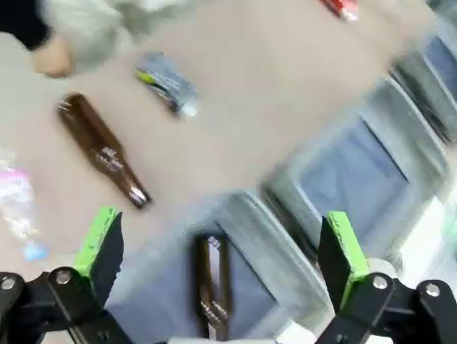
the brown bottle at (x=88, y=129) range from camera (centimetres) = 51
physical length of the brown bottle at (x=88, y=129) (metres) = 0.20
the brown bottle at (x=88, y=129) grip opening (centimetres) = 5
